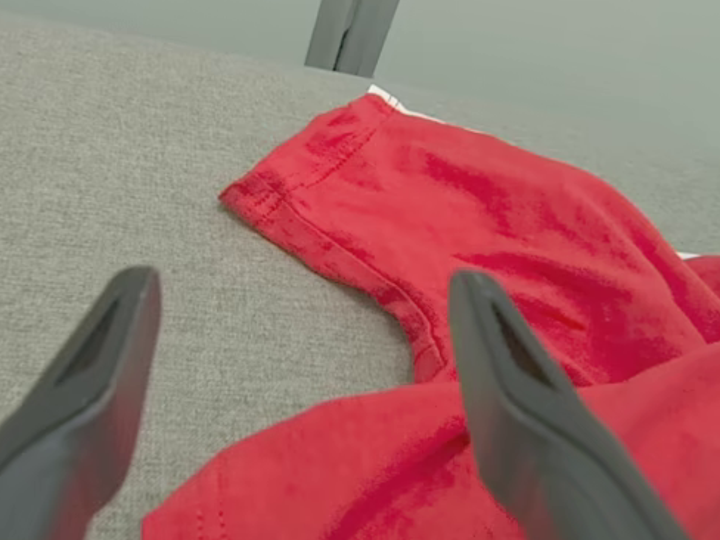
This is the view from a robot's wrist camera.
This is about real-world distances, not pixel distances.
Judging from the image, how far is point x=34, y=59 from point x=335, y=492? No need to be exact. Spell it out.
Two hundred sixty-six millimetres.
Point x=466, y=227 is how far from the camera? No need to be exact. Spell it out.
Two hundred ninety-four millimetres.
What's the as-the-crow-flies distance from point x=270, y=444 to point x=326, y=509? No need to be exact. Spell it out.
Twenty-one millimetres.
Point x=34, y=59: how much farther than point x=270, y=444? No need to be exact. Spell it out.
One hundred fifty-four millimetres.
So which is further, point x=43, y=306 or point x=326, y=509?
Point x=43, y=306.
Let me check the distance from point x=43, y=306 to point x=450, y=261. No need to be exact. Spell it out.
One hundred thirty-nine millimetres.
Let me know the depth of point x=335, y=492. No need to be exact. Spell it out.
One hundred sixty-two millimetres.
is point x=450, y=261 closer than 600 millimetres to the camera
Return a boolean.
True
